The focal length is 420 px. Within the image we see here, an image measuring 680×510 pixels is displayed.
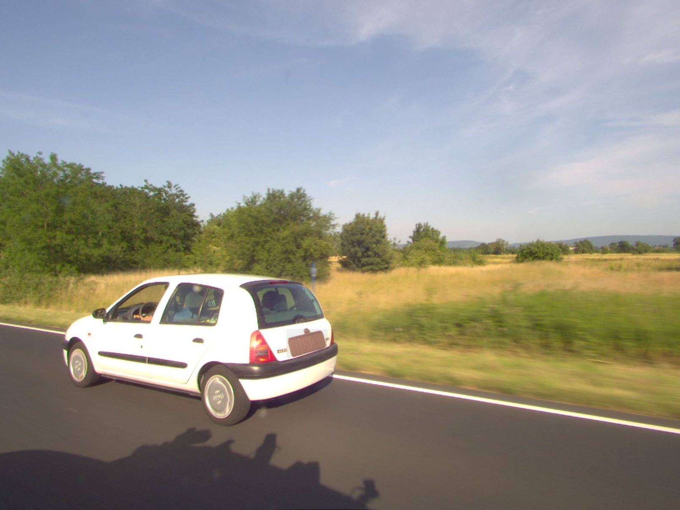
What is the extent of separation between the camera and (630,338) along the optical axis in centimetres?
815

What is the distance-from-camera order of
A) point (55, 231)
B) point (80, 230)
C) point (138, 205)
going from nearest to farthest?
point (55, 231), point (80, 230), point (138, 205)

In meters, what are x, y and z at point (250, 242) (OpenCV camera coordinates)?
(-5.93, -0.80, 27.50)

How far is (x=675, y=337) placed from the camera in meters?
8.03

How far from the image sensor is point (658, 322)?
28.0ft

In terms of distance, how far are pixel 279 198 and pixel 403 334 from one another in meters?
19.7

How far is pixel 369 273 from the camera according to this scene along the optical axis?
40129 millimetres

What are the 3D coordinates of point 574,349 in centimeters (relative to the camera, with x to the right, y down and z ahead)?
(415, 161, 753)

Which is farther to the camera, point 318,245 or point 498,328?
point 318,245

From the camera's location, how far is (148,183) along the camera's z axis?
183 feet

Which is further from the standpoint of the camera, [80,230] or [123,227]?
[123,227]

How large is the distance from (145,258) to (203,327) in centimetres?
4134

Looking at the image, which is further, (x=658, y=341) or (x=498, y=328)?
(x=498, y=328)

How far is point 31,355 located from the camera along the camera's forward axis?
270 inches

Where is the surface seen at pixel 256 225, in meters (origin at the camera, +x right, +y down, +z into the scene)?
(-5.78, -1.98, 28.50)

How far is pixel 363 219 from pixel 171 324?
1470 inches

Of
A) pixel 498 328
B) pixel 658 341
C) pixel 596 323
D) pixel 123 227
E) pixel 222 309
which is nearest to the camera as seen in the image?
pixel 222 309

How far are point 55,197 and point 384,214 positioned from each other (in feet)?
90.9

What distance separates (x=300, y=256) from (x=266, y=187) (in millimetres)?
5057

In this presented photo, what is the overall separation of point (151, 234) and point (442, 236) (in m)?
41.9

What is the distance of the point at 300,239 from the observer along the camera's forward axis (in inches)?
1149

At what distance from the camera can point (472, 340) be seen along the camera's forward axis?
9.82m

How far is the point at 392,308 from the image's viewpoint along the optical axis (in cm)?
1216
